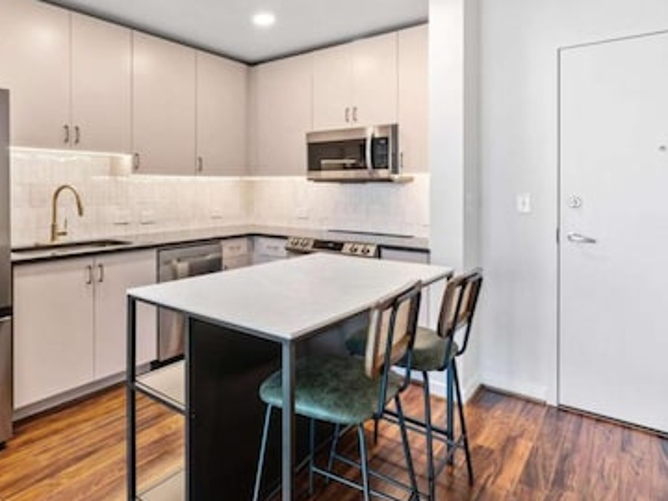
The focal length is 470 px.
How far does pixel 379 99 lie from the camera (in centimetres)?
356

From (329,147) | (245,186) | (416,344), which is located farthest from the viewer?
(245,186)

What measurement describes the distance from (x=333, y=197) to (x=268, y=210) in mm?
790

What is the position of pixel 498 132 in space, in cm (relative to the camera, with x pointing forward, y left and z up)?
(308, -101, 76)

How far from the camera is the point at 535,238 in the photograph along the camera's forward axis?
10.0 feet

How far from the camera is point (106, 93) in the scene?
298cm

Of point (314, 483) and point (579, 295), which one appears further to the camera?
point (579, 295)

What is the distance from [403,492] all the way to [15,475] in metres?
1.74

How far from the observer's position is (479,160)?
3143 mm

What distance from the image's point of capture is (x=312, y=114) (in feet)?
12.8

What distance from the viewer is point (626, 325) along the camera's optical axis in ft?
9.43

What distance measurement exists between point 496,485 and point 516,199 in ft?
5.27

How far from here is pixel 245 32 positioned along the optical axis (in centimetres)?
346

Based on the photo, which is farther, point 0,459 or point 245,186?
point 245,186

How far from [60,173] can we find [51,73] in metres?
0.74

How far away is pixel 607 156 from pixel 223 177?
294 centimetres

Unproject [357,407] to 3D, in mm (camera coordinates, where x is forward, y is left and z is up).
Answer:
(1579, -58, -487)

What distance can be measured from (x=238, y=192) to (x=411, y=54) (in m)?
2.16

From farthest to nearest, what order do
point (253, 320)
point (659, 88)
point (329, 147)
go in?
point (329, 147) > point (659, 88) > point (253, 320)

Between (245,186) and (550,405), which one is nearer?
(550,405)

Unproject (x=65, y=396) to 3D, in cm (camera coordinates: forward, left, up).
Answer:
(277, 164, -88)

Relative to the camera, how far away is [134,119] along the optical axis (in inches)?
126

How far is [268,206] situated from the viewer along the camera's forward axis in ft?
15.3
